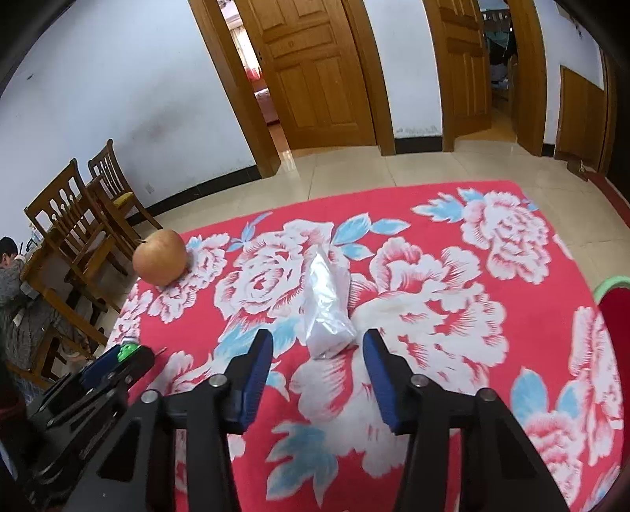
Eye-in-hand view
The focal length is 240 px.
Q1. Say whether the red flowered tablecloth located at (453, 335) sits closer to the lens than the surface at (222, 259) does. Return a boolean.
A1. true

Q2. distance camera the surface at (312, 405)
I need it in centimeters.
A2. about 13.8 centimeters

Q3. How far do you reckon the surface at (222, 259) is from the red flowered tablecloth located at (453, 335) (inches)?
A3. about 9.5 inches

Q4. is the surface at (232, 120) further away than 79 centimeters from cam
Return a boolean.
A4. true

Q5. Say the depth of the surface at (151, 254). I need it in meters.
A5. about 0.226 meters

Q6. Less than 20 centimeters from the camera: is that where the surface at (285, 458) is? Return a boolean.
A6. true

